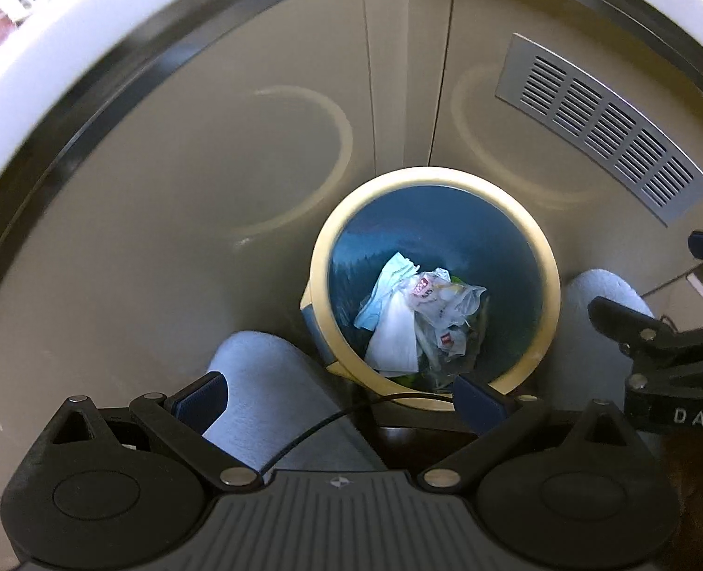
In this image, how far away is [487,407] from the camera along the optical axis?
0.109 m

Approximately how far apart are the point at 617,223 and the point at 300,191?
357 mm

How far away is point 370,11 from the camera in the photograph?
23.3 cm

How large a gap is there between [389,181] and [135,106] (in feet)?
1.044

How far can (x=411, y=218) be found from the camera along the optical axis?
1.591ft

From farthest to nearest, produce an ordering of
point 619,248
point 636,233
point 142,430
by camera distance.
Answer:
point 619,248 → point 636,233 → point 142,430

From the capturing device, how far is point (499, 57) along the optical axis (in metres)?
0.256

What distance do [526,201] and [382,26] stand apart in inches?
10.98

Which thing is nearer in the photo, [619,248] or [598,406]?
[598,406]

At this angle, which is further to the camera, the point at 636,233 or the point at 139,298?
the point at 636,233

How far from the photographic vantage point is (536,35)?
20.8 cm

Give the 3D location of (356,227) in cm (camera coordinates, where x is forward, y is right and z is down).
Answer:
(43.5, 0.6, -7.3)

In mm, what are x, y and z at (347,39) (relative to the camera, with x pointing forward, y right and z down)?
(238, -3, -207)

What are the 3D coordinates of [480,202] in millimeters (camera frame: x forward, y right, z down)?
(413, 165, -107)

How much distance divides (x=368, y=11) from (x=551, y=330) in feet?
1.168

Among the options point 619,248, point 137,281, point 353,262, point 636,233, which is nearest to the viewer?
point 137,281

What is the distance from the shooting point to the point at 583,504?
0.142 ft

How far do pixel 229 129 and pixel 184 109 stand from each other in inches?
1.75

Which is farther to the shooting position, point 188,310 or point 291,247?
point 291,247

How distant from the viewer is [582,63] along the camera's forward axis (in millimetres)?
199

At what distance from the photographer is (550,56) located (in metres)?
0.217

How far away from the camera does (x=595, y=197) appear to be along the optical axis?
0.308m

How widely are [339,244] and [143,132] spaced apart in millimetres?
270
